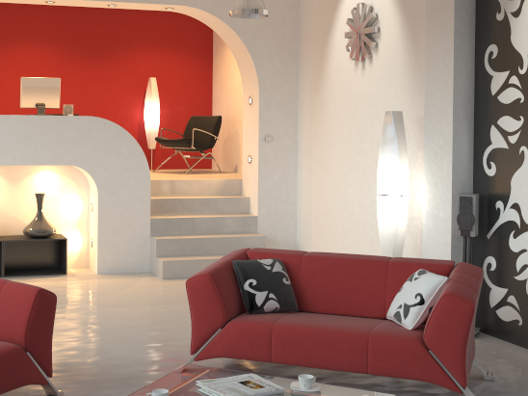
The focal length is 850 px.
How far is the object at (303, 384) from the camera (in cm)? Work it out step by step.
Opposite edges: (290, 384), (320, 385)
True size ≈ 15.4 cm
Apparent size = √((320 − 290)² + (385 − 384)²) = 30 px
Distance = focal length × true size ÷ apparent size = 850 × 15.4 ÷ 30 = 436.3 cm
